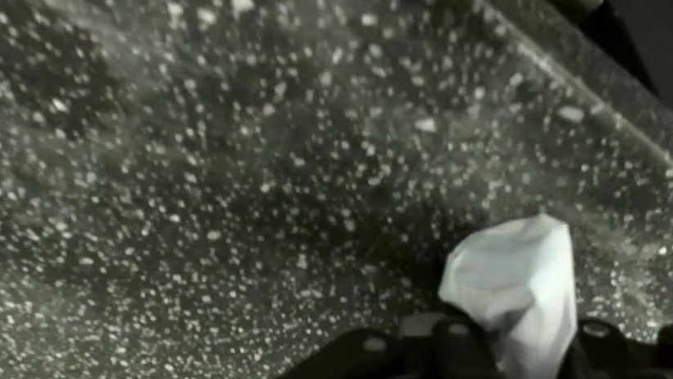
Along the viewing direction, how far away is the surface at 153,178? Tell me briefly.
The surface at 153,178 lies at roughly 6.4in from the camera.
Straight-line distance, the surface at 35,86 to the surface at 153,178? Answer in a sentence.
Going straight from the surface at 35,86 to the surface at 153,178 covers 1.4in.
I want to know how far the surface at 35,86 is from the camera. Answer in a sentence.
Relative to the camera, the surface at 35,86 sits at a depth of 5.8in.
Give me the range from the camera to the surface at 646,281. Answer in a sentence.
The photo places the surface at 646,281 at a depth of 6.4in.
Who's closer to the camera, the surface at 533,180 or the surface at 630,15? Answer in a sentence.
Comparing how far the surface at 533,180 and the surface at 630,15 are from the camera, the nearer is the surface at 533,180.
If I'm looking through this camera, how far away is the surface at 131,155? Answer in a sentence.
The photo places the surface at 131,155 at a depth of 6.2in.
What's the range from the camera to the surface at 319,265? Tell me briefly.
The surface at 319,265 appears at a camera distance of 6.9in.
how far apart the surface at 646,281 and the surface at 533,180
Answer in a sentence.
The distance from the surface at 646,281 to the surface at 533,180 is 1.9in.
